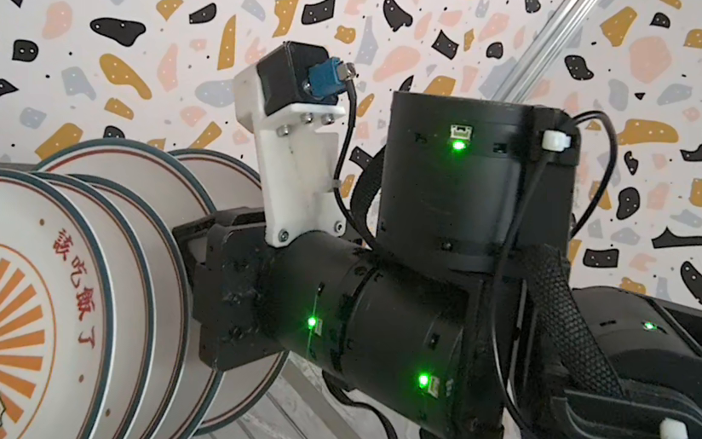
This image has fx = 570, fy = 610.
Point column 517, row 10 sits 82 cm from the camera.
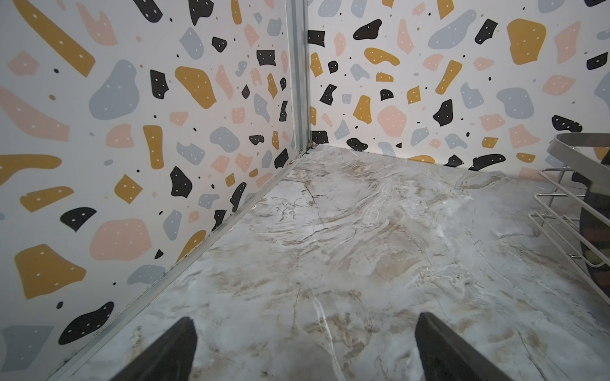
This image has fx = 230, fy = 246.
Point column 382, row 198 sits 35 cm from the camera.
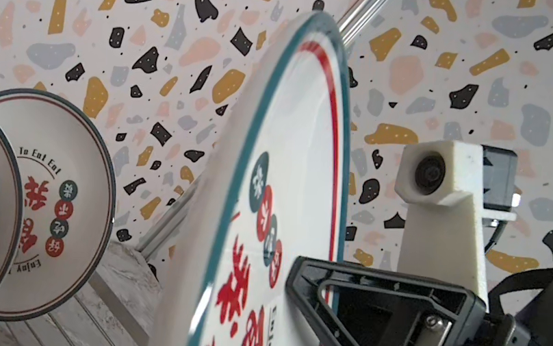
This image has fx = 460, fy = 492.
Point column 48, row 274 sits 36 cm from the camera.
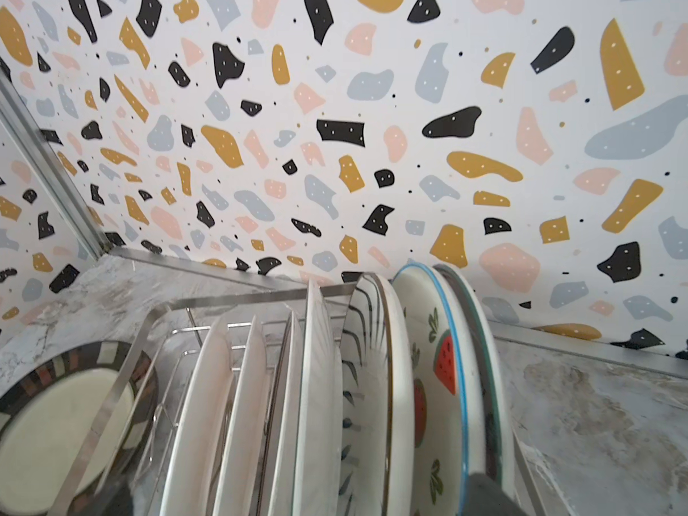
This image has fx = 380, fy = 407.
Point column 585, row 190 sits 36 cm from the camera.
